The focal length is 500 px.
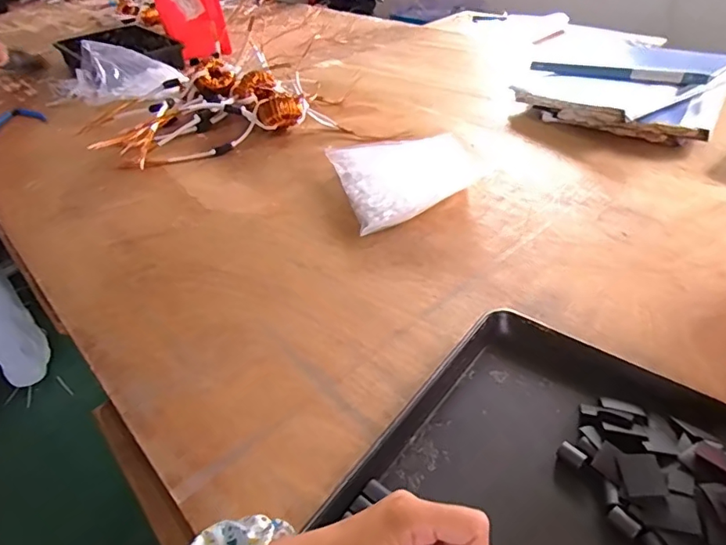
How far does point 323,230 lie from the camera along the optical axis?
0.685 m

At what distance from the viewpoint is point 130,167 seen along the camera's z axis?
2.838 ft

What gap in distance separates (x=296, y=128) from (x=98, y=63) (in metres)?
0.510

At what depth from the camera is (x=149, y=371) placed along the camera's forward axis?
1.645ft

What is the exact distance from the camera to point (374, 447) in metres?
0.404

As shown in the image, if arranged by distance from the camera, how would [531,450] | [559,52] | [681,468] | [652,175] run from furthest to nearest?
[559,52], [652,175], [531,450], [681,468]

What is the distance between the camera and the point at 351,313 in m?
0.558

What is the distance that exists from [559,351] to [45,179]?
2.803 ft

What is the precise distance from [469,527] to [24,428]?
58.32 inches

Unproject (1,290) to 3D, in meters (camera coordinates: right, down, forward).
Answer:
(-0.948, 0.048, 1.290)

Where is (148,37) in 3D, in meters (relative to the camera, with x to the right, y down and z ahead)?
(-0.593, -0.649, 1.370)

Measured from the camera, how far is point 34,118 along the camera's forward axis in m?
1.077

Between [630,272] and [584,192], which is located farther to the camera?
[584,192]

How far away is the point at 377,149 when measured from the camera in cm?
81.0

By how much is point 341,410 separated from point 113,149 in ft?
2.373

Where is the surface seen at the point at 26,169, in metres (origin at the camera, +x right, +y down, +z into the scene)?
(-0.607, -0.186, 0.888)

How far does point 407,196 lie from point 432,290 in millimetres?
179

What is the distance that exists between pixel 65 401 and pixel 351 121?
3.735 feet

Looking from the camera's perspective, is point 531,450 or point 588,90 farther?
point 588,90

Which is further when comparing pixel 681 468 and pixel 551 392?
pixel 551 392

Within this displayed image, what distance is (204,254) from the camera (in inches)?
25.77

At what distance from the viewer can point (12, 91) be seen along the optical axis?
1206 millimetres

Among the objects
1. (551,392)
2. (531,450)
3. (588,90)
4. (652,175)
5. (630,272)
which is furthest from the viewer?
(588,90)
